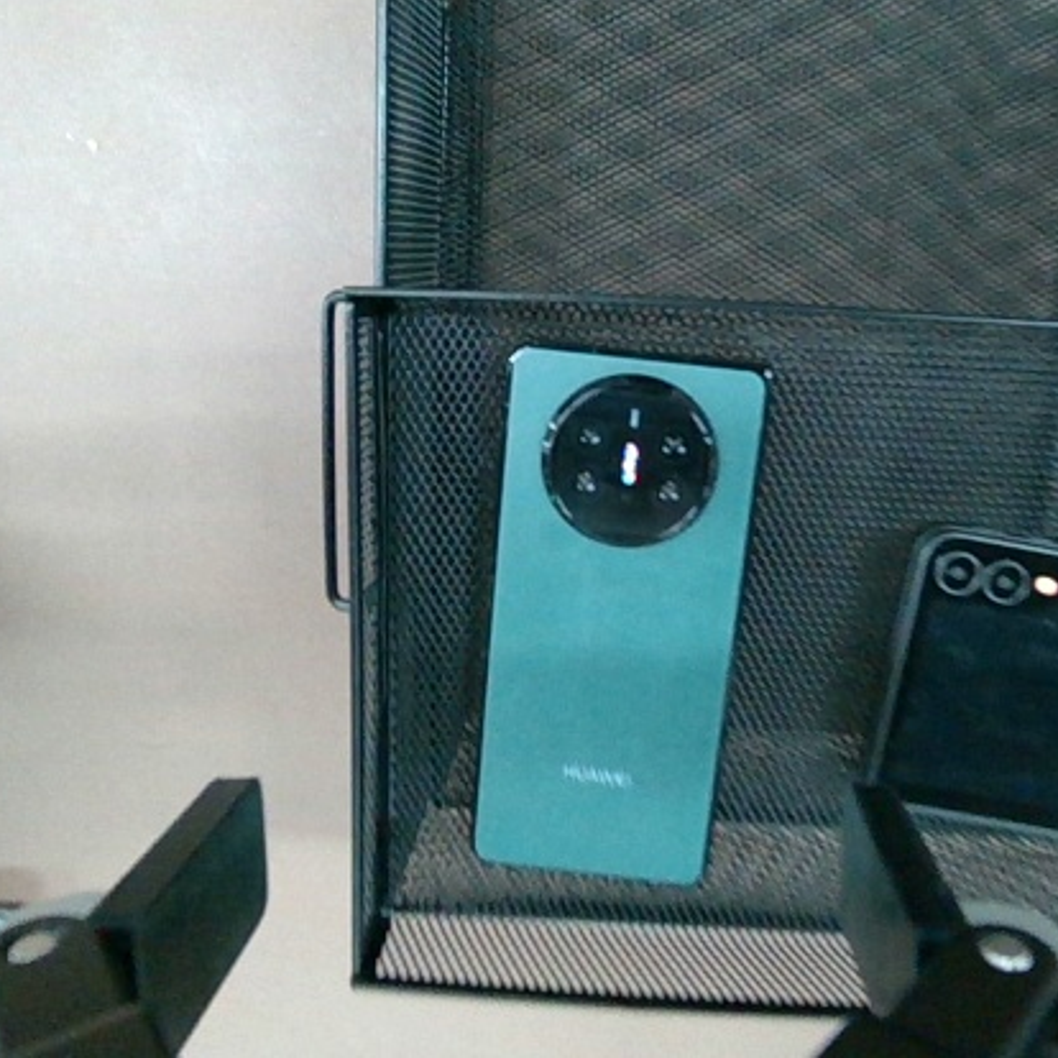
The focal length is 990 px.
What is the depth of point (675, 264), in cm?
39.3
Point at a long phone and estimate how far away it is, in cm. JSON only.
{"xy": [622, 614], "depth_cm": 27.1}
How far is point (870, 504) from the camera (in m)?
0.408
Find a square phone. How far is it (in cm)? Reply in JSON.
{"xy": [1020, 681], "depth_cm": 27.4}
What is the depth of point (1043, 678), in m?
0.274
